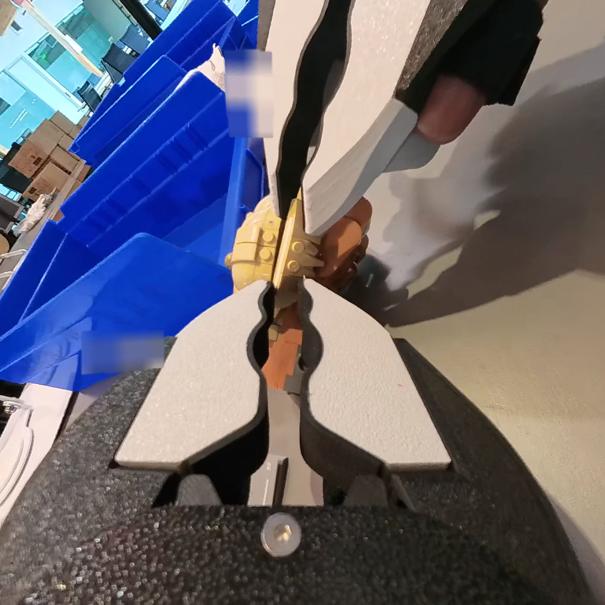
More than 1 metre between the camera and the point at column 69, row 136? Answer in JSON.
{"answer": true}
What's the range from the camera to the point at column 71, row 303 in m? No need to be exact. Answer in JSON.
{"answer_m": 0.20}
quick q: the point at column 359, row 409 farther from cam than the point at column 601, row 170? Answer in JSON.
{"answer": false}
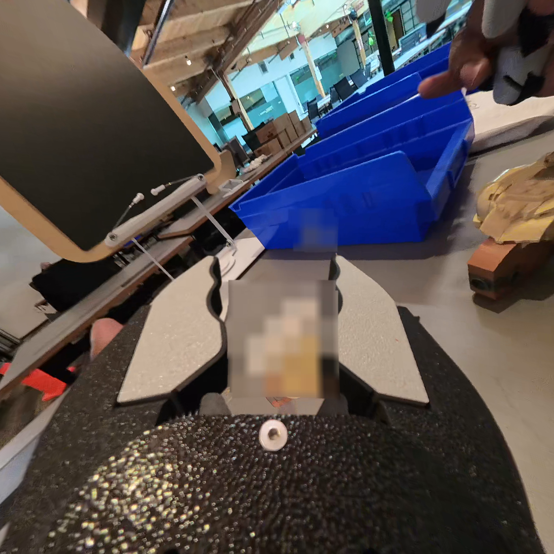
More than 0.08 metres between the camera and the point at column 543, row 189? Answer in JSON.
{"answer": true}
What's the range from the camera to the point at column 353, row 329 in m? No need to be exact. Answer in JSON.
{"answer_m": 0.08}
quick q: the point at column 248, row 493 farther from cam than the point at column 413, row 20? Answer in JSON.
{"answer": false}
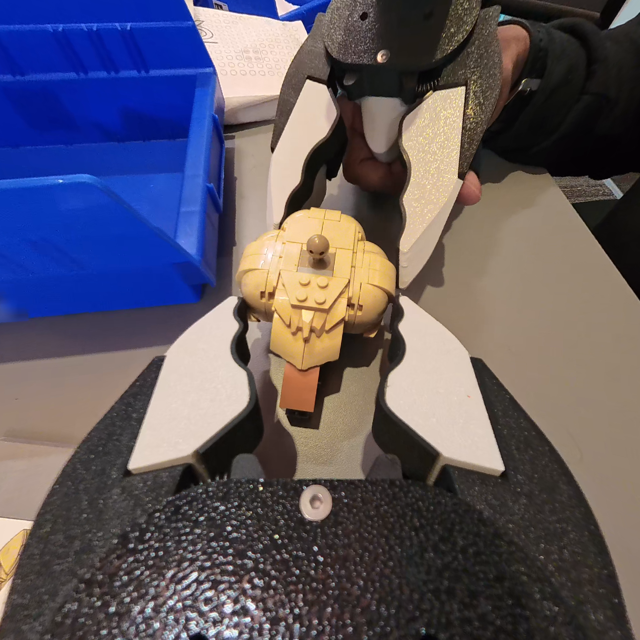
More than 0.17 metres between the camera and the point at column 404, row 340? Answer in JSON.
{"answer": false}
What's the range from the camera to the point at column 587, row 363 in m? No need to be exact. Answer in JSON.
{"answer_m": 0.17}
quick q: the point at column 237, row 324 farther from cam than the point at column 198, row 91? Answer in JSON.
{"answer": false}
